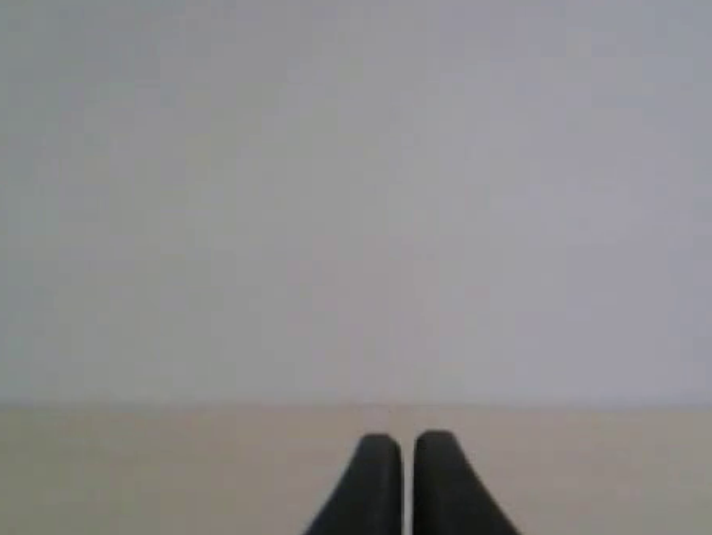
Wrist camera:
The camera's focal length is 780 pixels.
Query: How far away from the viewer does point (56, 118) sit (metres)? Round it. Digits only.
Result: 0.70
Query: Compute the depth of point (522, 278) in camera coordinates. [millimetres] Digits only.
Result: 671
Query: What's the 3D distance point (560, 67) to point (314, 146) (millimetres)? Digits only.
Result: 210
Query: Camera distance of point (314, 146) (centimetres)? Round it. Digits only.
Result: 66
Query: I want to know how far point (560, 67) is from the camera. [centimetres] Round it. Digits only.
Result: 60
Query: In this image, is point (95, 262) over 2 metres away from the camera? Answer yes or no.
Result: No.
